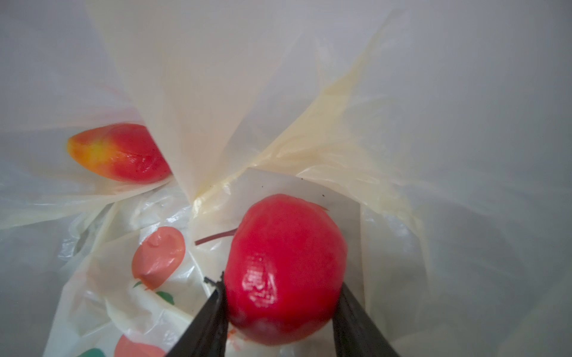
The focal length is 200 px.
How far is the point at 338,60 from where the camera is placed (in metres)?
0.208

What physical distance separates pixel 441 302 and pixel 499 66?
7.37 inches

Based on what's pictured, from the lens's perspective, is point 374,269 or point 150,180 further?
point 150,180

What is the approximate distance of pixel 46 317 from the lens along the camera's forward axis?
148 millimetres

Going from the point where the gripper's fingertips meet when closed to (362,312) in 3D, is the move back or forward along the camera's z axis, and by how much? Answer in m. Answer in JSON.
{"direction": "back", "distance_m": 0.022}

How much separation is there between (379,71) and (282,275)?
196 millimetres

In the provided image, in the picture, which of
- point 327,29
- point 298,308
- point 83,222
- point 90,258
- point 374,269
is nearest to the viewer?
point 298,308

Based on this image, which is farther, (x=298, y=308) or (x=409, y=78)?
(x=409, y=78)

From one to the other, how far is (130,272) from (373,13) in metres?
0.332

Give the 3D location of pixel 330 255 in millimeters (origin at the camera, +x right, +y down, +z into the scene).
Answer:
(20, 30, 82)

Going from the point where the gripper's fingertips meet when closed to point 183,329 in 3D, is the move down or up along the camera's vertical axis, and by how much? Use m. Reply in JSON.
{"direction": "down", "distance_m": 0.034}

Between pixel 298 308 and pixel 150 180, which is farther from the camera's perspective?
pixel 150 180

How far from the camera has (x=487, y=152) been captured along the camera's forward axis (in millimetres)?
139

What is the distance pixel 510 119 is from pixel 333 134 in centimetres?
12.6

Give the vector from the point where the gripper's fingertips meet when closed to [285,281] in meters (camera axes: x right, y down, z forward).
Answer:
(0.001, -0.015, -0.022)

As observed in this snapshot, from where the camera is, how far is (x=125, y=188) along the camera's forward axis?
160 mm

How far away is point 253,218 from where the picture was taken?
3.50 inches

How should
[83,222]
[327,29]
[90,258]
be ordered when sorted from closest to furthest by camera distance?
[90,258] → [83,222] → [327,29]

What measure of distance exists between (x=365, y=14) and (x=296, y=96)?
0.448ft

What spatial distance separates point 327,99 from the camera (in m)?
0.188

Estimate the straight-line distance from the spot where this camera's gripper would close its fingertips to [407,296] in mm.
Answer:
74

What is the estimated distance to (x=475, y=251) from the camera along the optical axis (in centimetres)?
11.6

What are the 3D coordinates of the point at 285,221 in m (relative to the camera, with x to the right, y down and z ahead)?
(0.002, 0.017, 0.085)

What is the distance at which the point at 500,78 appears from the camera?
0.162 metres

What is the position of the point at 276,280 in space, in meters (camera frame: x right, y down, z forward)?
(-0.002, 0.035, 0.073)

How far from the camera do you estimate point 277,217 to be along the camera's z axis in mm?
86

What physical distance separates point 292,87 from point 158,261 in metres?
0.182
